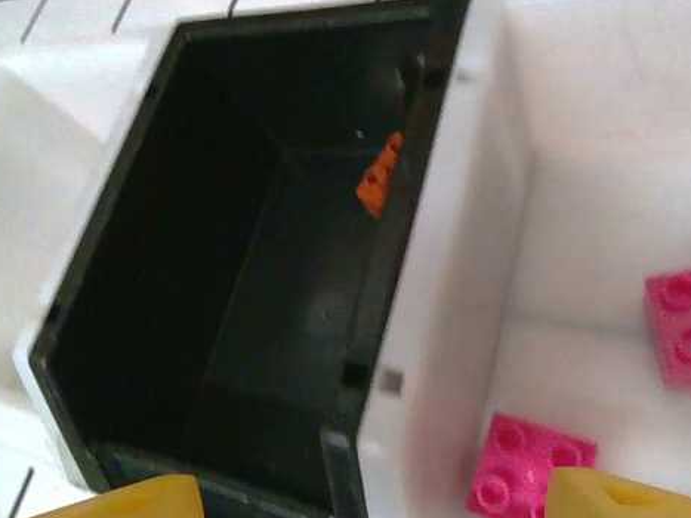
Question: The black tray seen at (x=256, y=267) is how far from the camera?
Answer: Roughly 26.5 cm.

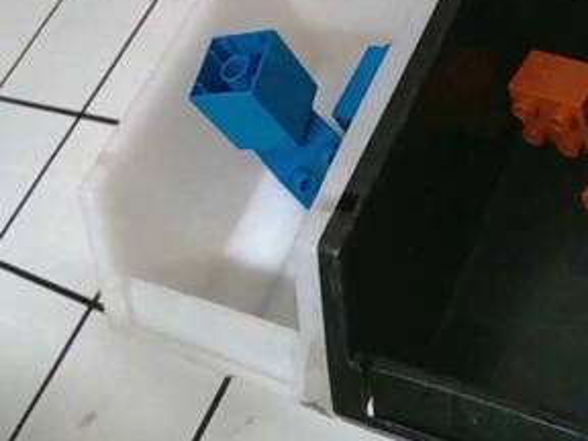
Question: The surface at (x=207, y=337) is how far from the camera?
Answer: Roughly 31.1 cm.

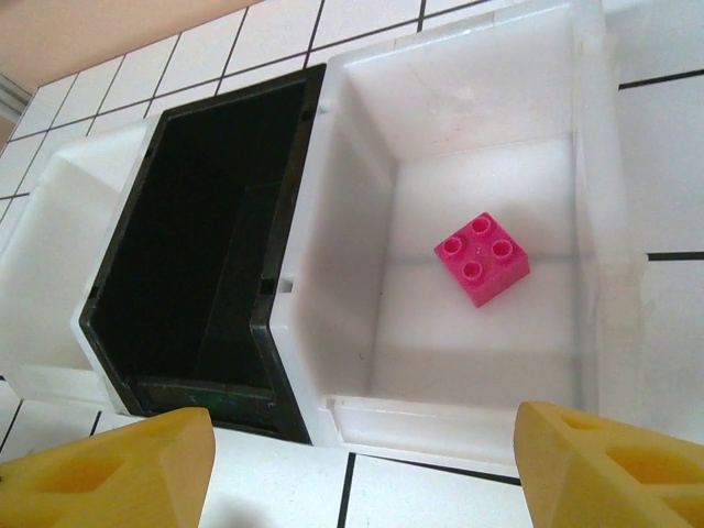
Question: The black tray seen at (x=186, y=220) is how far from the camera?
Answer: Roughly 27.3 cm.

